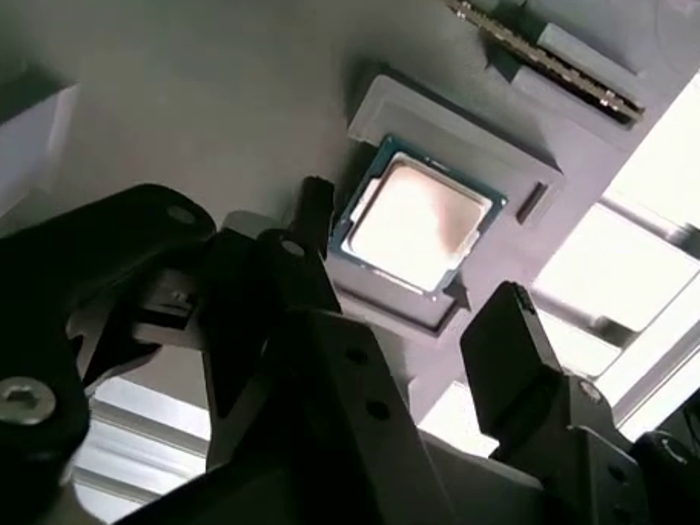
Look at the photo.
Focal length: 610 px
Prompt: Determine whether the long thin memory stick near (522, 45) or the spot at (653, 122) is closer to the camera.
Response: The long thin memory stick near (522, 45), I think.

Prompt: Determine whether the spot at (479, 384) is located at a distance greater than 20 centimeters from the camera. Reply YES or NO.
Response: NO.

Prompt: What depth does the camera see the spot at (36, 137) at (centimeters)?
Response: It's roughly 15.7 centimeters from the lens.

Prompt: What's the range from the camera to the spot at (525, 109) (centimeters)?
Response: About 16.3 centimeters.

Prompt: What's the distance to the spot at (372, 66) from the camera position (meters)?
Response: Depth: 0.160 meters.

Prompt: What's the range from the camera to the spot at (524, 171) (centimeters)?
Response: Depth: 16.1 centimeters.

